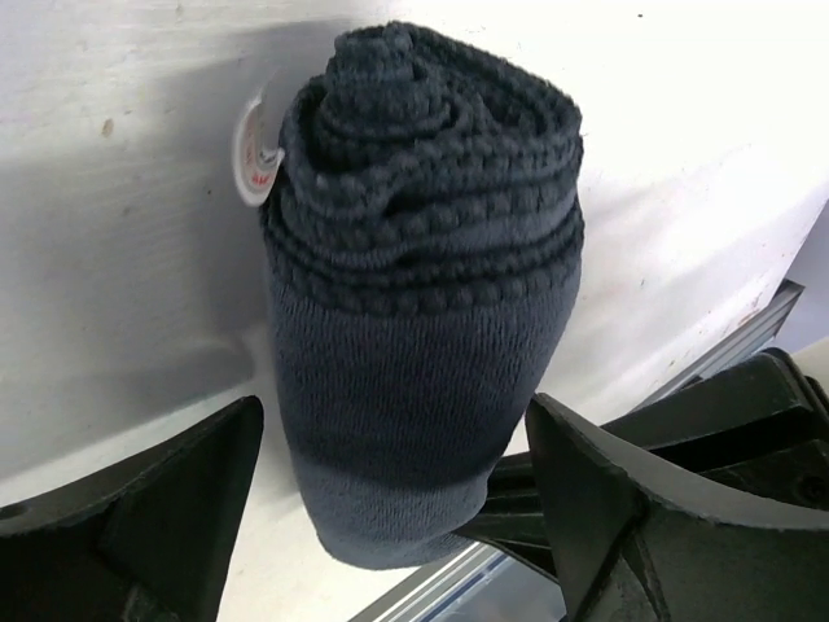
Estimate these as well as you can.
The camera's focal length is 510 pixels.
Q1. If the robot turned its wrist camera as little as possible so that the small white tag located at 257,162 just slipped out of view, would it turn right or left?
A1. right

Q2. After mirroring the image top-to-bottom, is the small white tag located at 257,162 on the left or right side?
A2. left

